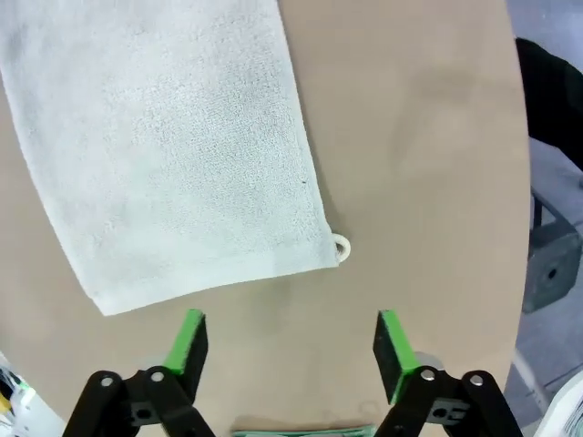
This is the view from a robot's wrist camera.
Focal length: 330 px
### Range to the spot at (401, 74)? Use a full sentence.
The depth of the spot at (401, 74) is 168 millimetres.

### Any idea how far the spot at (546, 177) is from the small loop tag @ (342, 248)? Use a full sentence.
The segment joining the spot at (546, 177) and the small loop tag @ (342, 248) has a length of 1382 millimetres.

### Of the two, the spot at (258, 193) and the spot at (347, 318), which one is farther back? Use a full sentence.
Comparing the spot at (258, 193) with the spot at (347, 318), the object at greater depth is the spot at (347, 318).

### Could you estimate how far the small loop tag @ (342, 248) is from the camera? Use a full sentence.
The small loop tag @ (342, 248) has a depth from the camera of 216 millimetres.

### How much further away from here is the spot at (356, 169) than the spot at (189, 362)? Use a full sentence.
The spot at (356, 169) is more remote from the camera than the spot at (189, 362) by 87 millimetres.

